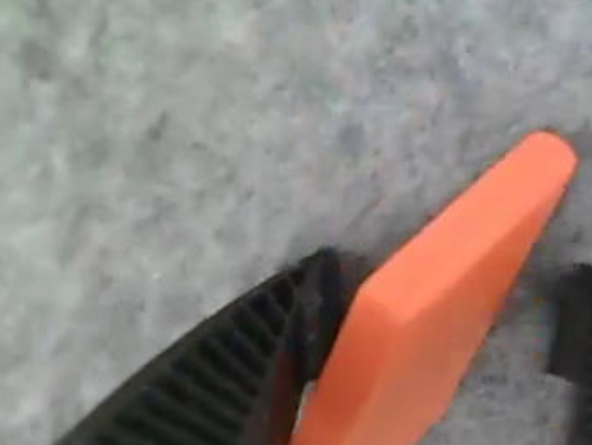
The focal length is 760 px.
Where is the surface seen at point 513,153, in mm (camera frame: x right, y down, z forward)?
(31, -10, 106)

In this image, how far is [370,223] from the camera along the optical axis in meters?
0.113

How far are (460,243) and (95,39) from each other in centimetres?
5.4

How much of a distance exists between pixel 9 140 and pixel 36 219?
0.012 metres

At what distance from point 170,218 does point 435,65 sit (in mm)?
43

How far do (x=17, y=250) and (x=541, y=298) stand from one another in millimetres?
78

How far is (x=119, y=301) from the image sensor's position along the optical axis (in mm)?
118

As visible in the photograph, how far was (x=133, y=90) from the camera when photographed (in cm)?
10.5

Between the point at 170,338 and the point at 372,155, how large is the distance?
4.2cm

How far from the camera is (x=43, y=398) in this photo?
12.4 centimetres

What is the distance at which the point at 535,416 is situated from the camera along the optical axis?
12.9cm

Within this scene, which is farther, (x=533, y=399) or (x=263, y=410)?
(x=533, y=399)

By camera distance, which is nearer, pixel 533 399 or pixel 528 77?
pixel 528 77

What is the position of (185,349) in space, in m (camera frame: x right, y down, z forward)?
(-0.014, 0.016, 0.102)

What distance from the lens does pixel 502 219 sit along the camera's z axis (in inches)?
3.93

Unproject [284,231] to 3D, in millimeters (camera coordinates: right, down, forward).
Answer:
(-2, 1, 114)

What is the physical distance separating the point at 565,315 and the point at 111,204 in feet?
0.219

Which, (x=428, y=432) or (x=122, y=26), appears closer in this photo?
(x=122, y=26)

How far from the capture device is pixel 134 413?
3.72 inches

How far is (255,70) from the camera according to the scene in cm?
10.4

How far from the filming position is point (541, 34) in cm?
10.2
